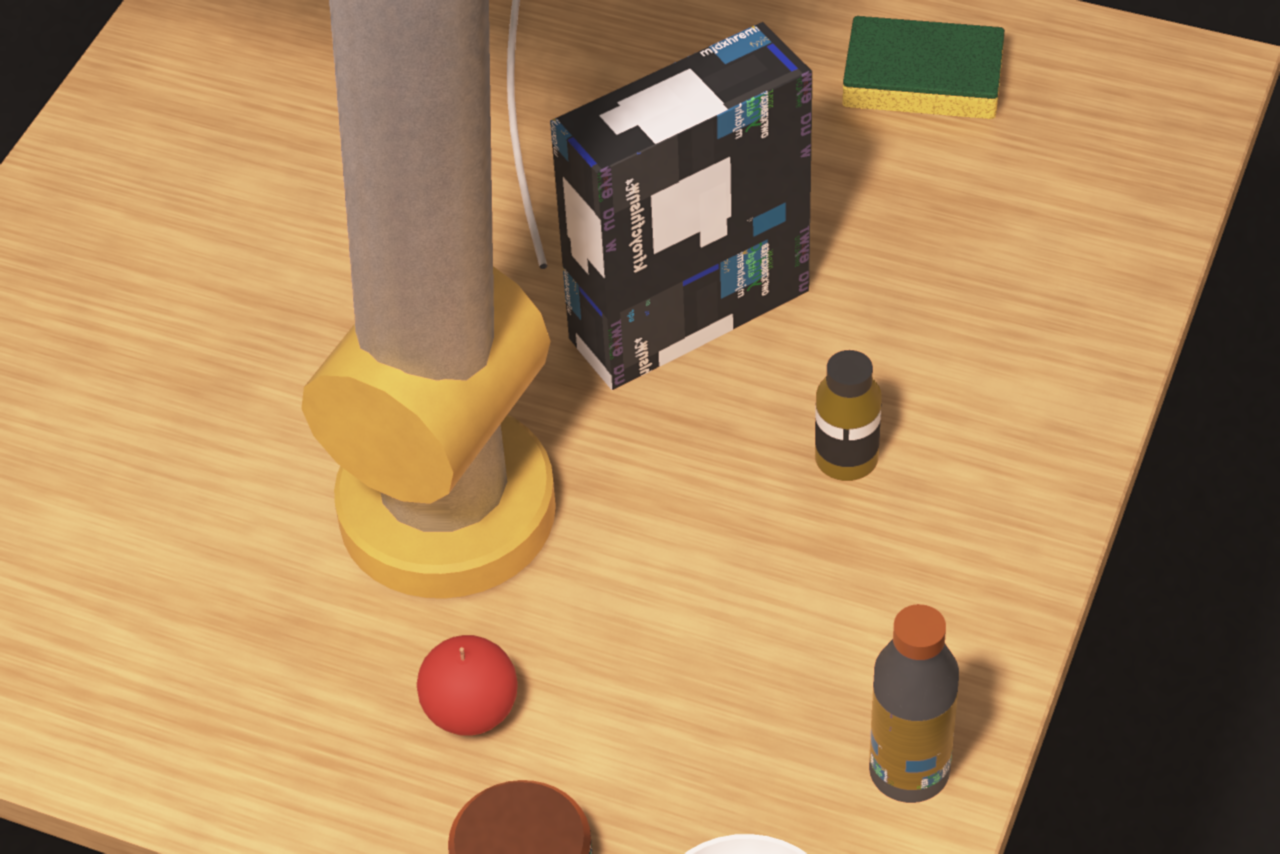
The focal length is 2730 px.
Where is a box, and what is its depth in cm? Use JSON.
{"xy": [685, 203], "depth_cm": 178.3}
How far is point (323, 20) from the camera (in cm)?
212.8
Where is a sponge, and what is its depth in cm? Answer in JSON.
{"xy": [923, 67], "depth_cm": 203.0}
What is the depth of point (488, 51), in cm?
147.6
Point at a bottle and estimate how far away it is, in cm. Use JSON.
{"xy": [848, 417], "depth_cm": 176.9}
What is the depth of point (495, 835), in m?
1.61
